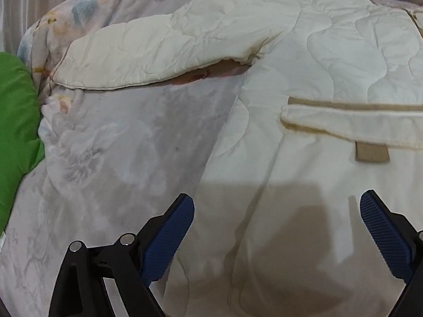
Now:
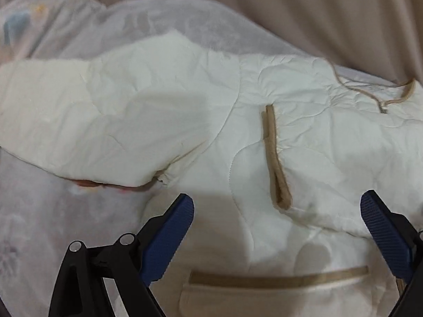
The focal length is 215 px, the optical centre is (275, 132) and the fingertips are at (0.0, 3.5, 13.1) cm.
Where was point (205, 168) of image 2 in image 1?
[289, 43]
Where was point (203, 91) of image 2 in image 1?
[275, 7]
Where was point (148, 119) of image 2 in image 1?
[240, 24]
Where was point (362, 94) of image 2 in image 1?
[394, 8]
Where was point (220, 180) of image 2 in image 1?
[301, 48]
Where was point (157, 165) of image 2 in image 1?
[254, 43]
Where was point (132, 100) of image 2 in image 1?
[222, 20]
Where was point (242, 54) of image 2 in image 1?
out of view
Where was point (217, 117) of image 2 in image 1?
[290, 19]
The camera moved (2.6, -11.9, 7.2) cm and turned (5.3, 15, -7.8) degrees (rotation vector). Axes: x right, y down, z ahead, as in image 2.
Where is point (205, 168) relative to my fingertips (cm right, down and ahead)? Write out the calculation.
Match in image 1: (289, 43)
Lens distortion: too large to triangulate
Estimated depth ≈ 18.2 cm
Right of the camera ≈ -6.2 cm
Down from the camera ≈ 3.2 cm
From the fingertips = (right, down, depth) - fingertips = (-6.2, 3.2, 18.2) - (0.0, 3.5, 13.1) = (-6.2, -0.3, 5.1) cm
Is that point where the fingertips would close? no
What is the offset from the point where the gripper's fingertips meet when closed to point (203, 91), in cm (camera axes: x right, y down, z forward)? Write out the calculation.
Match in image 1: (275, 7)
Lens distortion: too large to triangulate
Estimated depth ≈ 22.4 cm
Right of the camera ≈ -7.9 cm
Down from the camera ≈ -4.5 cm
From the fingertips = (right, down, depth) - fingertips = (-7.9, -4.5, 22.4) - (0.0, 3.5, 13.1) = (-7.9, -8.0, 9.3) cm
Is that point where the fingertips would close? no
